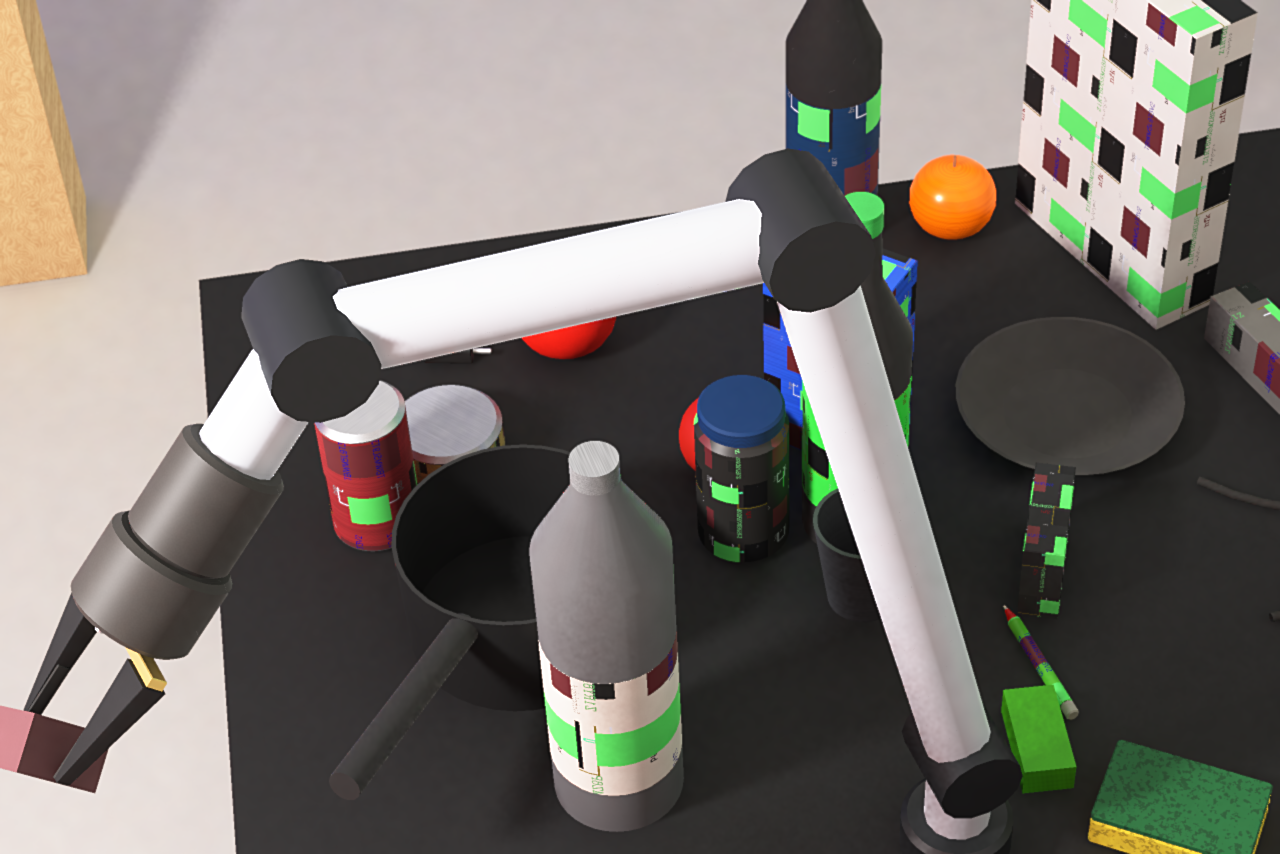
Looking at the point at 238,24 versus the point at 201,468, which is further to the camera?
the point at 238,24

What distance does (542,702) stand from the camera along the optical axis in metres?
1.762

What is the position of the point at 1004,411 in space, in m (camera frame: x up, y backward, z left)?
(0.012, -1.949, -0.280)

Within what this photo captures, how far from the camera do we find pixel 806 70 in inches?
77.57

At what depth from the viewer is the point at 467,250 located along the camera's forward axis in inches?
83.29

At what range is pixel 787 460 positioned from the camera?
1.807m

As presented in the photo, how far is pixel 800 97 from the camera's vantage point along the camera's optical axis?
199.4cm

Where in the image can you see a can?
(451,425)

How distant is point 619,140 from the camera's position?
10.731 feet

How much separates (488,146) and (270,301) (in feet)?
6.750

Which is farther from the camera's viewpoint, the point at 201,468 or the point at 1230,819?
the point at 1230,819

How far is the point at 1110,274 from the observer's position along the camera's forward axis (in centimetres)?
203.8

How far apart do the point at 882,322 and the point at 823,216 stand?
51.2 cm

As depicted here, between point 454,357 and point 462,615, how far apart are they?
355mm

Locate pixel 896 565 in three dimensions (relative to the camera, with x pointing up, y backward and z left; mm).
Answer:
(-77, -1418, -144)

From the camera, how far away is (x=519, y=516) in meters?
1.863

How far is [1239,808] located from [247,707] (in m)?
0.680

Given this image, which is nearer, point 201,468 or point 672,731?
point 201,468

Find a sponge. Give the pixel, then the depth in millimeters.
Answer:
(1176,805), 1649 millimeters
